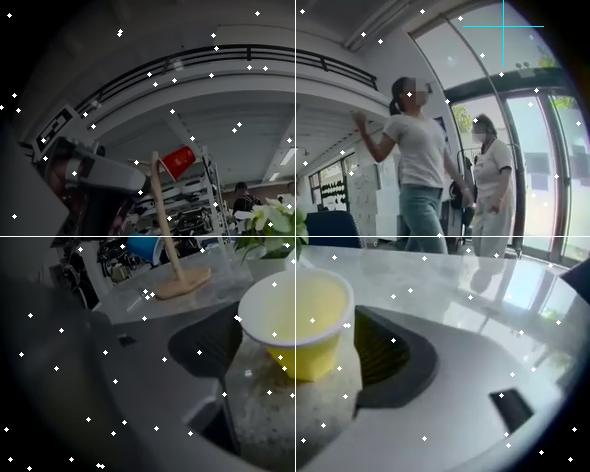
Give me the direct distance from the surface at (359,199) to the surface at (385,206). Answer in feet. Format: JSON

{"estimate_ft": 2.5}

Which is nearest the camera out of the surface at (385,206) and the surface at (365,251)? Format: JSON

{"estimate": "surface at (365,251)"}

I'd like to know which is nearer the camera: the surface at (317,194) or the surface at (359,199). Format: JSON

{"estimate": "surface at (359,199)"}

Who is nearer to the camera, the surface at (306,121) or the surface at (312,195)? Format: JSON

{"estimate": "surface at (306,121)"}

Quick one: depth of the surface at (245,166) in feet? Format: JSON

{"estimate_ft": 13.7}

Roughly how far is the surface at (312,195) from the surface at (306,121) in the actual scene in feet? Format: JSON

{"estimate_ft": 10.5}

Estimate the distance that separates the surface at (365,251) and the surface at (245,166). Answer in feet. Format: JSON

{"estimate_ft": 16.1}

